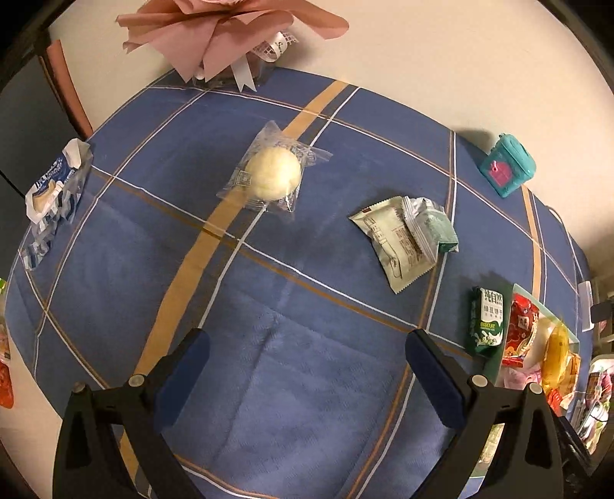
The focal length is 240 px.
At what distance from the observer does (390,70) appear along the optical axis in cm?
29.7

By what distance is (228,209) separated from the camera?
0.228 metres

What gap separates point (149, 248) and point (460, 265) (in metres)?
0.344

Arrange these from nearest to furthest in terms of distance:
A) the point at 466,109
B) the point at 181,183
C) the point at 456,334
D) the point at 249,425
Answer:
1. the point at 249,425
2. the point at 456,334
3. the point at 181,183
4. the point at 466,109

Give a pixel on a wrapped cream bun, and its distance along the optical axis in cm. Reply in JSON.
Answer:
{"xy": [273, 172], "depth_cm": 20.7}

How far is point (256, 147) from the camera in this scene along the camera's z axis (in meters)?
0.213

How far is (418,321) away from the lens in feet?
0.680

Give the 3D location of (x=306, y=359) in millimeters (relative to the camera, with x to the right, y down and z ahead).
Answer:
(0, 80, 188)

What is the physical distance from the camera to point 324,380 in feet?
0.597

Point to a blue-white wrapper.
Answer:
[53,200]

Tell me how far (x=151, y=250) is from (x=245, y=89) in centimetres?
31.1

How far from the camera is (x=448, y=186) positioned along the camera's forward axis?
27.2cm

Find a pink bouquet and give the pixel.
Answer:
[230,34]

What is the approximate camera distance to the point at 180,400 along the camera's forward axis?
69mm

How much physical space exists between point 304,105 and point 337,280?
0.276 m

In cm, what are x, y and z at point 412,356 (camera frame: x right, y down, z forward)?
(5.1, 4.4, 9.8)

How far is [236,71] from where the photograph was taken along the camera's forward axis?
0.258 metres

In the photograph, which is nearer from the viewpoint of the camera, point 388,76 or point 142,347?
point 142,347

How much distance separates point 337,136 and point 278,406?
1.039ft

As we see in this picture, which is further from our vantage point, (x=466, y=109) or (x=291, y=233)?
(x=466, y=109)

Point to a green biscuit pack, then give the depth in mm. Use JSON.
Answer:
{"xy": [486, 320], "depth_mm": 187}
